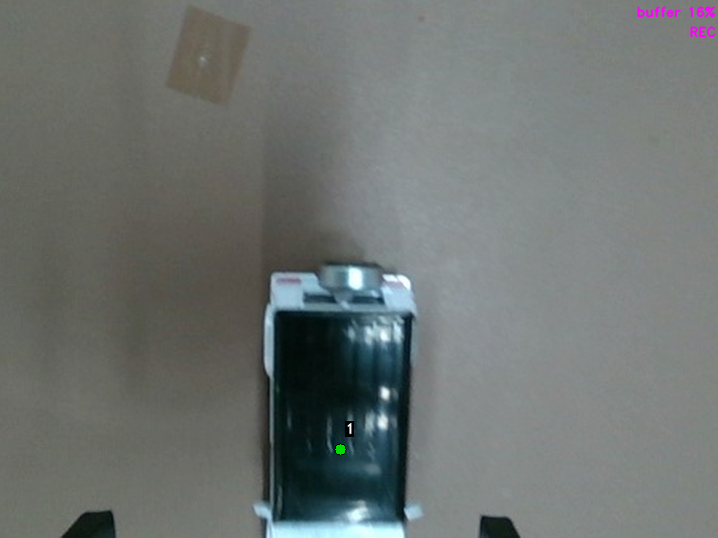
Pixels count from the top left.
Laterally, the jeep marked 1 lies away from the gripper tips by 10 millimeters right.
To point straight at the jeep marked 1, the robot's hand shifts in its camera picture up.
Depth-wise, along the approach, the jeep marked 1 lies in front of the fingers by 30 millimeters.
